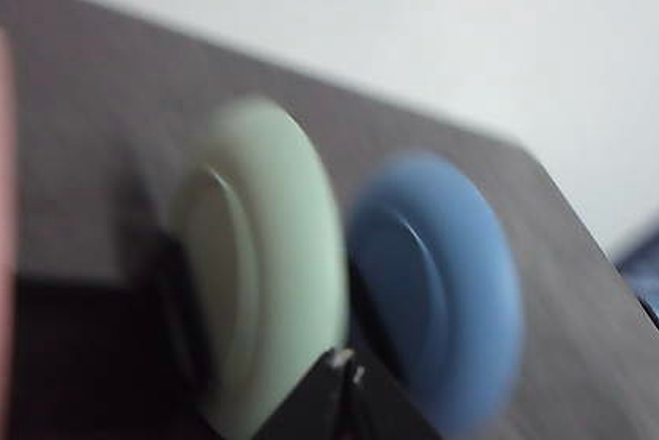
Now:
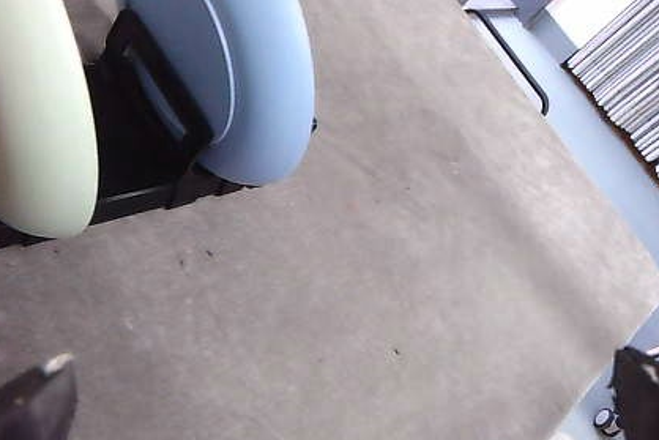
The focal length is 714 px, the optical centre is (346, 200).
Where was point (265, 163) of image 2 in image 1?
[453, 420]
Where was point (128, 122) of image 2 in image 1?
hidden
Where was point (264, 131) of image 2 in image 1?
[460, 389]
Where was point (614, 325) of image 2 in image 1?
out of view
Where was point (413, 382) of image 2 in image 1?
out of view
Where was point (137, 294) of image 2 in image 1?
out of view
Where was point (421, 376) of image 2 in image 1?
out of view
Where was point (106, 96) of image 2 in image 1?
hidden
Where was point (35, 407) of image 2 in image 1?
on the gripper
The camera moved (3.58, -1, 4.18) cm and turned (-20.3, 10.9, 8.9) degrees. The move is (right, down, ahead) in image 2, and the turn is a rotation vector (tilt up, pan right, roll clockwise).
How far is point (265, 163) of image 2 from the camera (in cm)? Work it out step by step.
Same point in image 1: (453, 420)
Lens distortion: small
Corrected for the turn = (453, 420) rotated by (20.3, -10.9, -8.9) degrees = (326, 152)
Parallax in x = 326 - 265 = 61 px
Pixels from centre = 326 - 346 = -20 px
Depth = (focal length · move right - pixels from centre · move ahead) / parallax = (714 · 3.58 - (-20) · 4.18) / 61 = (2556.12 - (-83.6)) / 61 = 2639.72 / 61 = 43.3 cm
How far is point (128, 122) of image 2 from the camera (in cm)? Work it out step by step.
Same point in image 1: hidden, so can't triangulate
Estimated depth ≈ 50.5 cm
